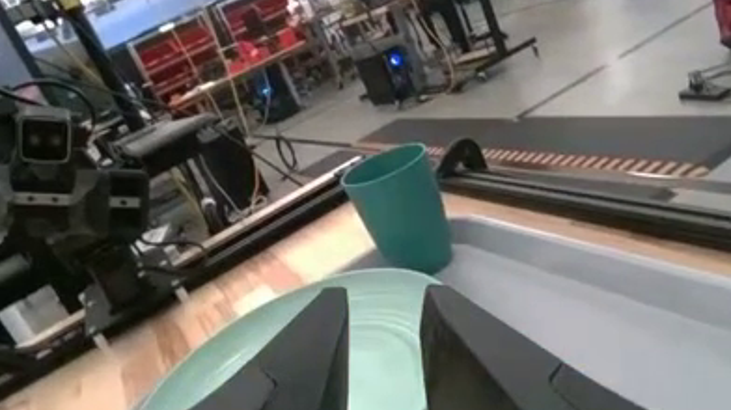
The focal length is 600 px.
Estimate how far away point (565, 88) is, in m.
3.899
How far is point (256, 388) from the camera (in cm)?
6.7
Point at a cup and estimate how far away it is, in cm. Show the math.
Position in the image: (388, 185)
Edge pixels: (365, 227), (441, 200)
Size in pixels = sqrt((441 - 365)**2 + (227 - 200)**2) = 81 px
True size ~ 7.3 cm
Distance = focal length * true size / size in pixels = 600 * 7.3 / 81 = 54.1 cm
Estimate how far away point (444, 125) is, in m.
4.036
